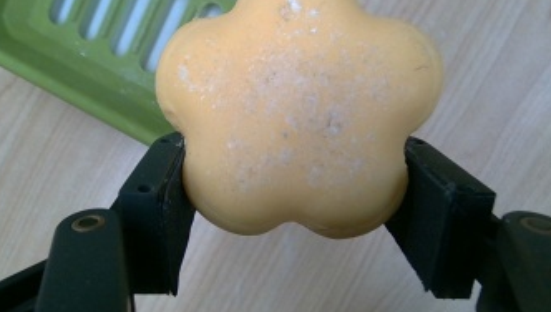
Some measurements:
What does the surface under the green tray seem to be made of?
It seems to be light wood or a wood-look laminate.
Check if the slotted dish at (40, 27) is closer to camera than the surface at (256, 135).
No.
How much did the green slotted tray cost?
I can't tell the tray's price from the photo.
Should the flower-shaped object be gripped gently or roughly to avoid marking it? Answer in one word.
Gently
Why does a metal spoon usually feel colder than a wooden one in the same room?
Metal conducts heat away from your hand faster than wood does.
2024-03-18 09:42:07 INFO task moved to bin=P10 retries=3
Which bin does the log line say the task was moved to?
Bin P10
